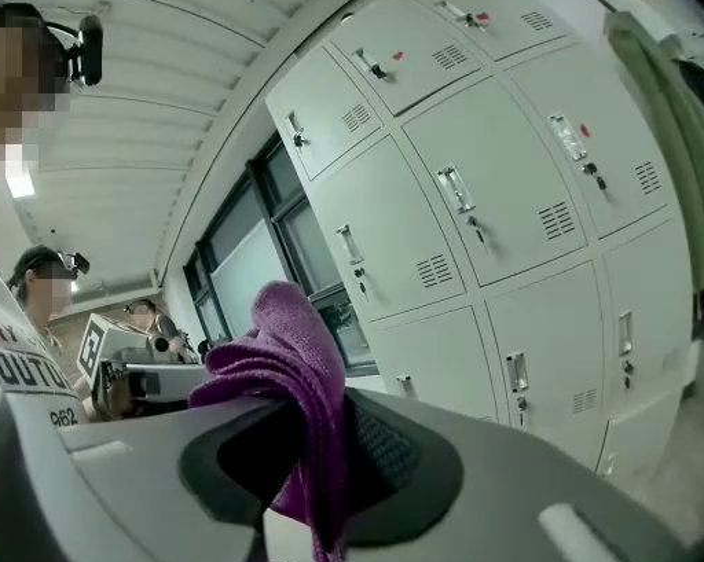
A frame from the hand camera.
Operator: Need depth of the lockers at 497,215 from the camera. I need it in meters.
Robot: I'd estimate 0.396 m.
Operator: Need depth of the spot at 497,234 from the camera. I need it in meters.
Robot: I'd estimate 0.403 m.
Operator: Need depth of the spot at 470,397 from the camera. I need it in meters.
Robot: I'd estimate 0.479 m.
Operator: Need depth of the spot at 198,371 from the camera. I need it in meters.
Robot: I'd estimate 0.135 m.
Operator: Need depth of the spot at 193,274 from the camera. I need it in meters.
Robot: I'd estimate 3.046 m.
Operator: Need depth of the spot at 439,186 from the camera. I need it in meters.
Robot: I'd estimate 0.440 m.
